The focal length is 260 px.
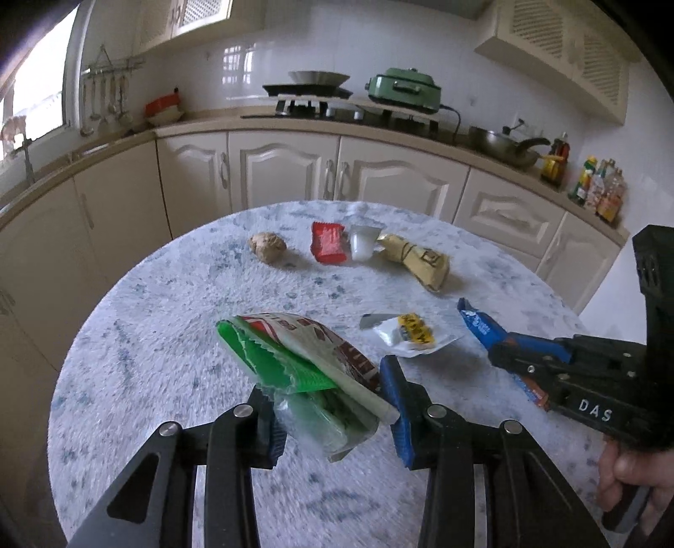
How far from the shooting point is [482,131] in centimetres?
78.2

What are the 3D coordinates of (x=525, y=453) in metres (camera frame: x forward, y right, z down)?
(0.054, 0.055, 0.048)

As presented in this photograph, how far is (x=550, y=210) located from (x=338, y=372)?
0.974 meters

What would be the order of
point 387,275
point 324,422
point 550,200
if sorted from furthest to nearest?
point 550,200
point 387,275
point 324,422

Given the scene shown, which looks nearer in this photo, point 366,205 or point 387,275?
point 387,275

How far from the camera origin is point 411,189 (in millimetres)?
772

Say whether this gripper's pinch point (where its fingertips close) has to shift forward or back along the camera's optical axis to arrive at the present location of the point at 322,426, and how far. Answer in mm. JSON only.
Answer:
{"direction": "back", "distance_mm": 49}

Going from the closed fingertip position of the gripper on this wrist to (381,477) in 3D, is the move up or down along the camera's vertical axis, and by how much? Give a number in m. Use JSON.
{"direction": "down", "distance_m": 0.056}

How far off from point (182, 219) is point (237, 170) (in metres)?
0.379

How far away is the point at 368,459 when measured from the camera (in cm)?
11.5

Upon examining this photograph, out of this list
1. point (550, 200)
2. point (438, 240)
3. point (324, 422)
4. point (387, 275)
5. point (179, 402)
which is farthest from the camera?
point (550, 200)

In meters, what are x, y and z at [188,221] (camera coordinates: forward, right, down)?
(1.000, -0.642, -0.294)

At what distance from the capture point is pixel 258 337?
0.089m

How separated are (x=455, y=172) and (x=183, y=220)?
1070mm

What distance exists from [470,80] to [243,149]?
3.486 ft

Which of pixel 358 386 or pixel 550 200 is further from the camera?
pixel 550 200

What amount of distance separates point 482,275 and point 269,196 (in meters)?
0.804

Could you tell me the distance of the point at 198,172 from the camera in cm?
86.2

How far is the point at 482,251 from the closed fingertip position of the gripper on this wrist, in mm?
248

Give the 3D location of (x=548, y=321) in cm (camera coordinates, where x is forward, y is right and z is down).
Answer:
(20.4, 20.5, 3.1)

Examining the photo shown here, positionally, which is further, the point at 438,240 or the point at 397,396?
the point at 438,240

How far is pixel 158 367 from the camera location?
5.25 inches

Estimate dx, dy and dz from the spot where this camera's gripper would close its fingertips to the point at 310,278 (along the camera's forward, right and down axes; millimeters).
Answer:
(86, -23, -44)

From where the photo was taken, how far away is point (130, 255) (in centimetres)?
82.9

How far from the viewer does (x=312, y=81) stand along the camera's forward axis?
0.760 metres

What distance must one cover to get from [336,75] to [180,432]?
108.1 cm

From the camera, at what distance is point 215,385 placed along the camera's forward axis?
0.439 feet
